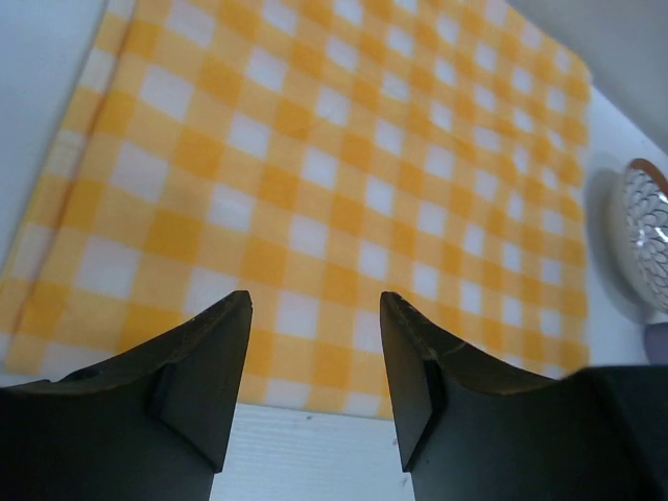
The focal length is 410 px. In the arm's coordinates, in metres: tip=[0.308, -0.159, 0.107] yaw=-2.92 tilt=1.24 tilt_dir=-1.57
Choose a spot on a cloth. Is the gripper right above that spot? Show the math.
Cloth: pixel (335, 179)
Going straight down, the gripper lands at: (240, 325)
Gap right in the image ≈ 0.061 m
Gap up in the image ≈ 0.103 m
Image right, in the arm's axes = (cos(yaw), sin(yaw)) = (cos(-2.92), sin(-2.92)) = (-0.976, -0.220)
Image up, in the arm's axes = (-sin(yaw), cos(yaw)) = (0.220, -0.976)
Move = gap right * image right + gap up * image up = 0.061 * (-0.976, -0.220) + 0.103 * (0.220, -0.976) = (-0.037, -0.114) m
Goal = tip + move = (0.308, -0.159) + (-0.037, -0.114) = (0.271, -0.273) m
Distance to move = sqrt((-0.037)^2 + (-0.114)^2) = 0.120 m
Lined up (within 0.02 m)? 0.120 >= 0.02, so no
